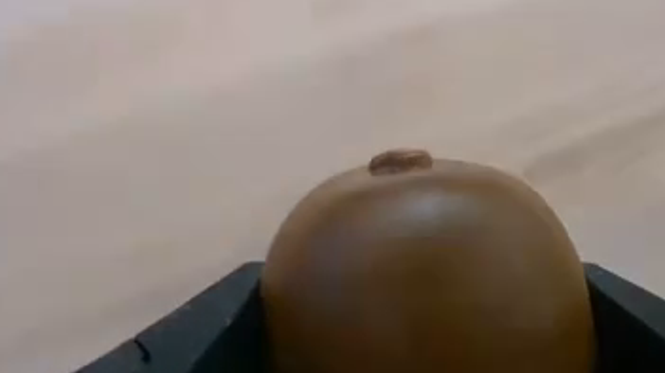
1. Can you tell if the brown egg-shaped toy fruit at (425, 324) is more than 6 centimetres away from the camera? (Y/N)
Y
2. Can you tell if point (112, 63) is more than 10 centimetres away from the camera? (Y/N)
Y
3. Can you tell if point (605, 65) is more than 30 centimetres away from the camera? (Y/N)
N
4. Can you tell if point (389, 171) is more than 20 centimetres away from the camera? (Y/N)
N
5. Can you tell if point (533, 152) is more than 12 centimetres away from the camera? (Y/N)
Y
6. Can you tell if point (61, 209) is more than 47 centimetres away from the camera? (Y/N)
N
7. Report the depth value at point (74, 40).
23.9 centimetres
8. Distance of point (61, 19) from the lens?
24.2 centimetres
